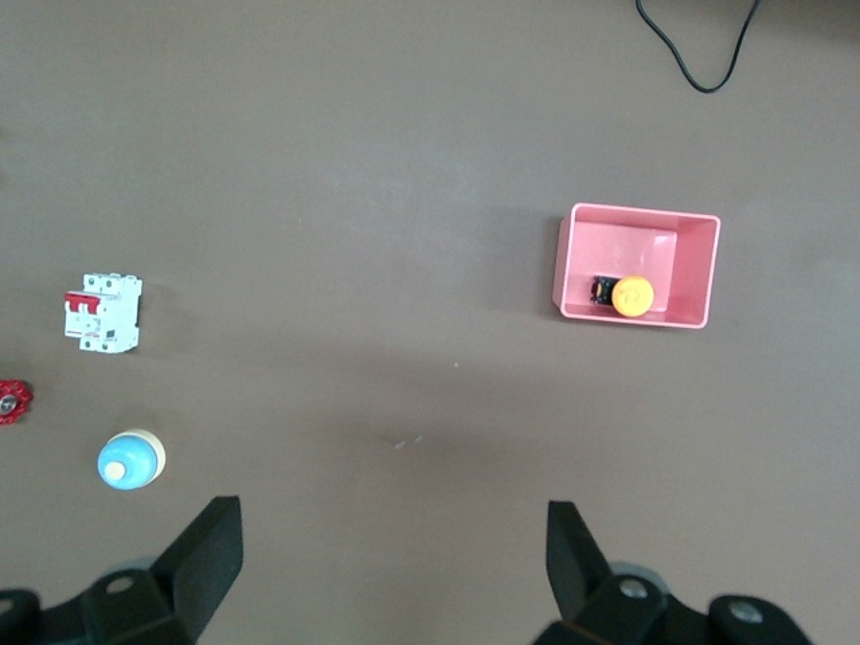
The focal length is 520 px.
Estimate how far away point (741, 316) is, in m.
0.57
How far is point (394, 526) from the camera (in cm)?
59.5
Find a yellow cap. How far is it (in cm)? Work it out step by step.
Location: (634, 292)
Endpoints: (612, 296), (653, 296)
Span in pixels = 653 - 612 = 41 px
Real span ≈ 3.9 cm
Distance = focal length * real span / span in pixels = 520 * 3.9 / 41 = 49.5 cm
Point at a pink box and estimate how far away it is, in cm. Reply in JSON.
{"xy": [667, 247], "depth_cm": 56.2}
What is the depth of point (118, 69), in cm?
53.6
